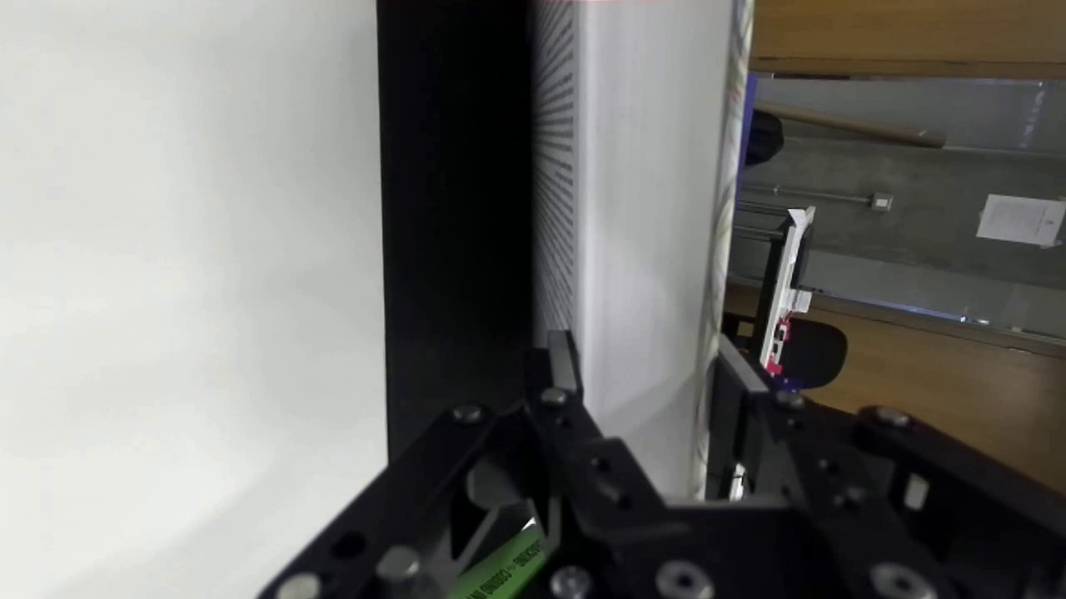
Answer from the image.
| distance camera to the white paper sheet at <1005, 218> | 2.789 m |
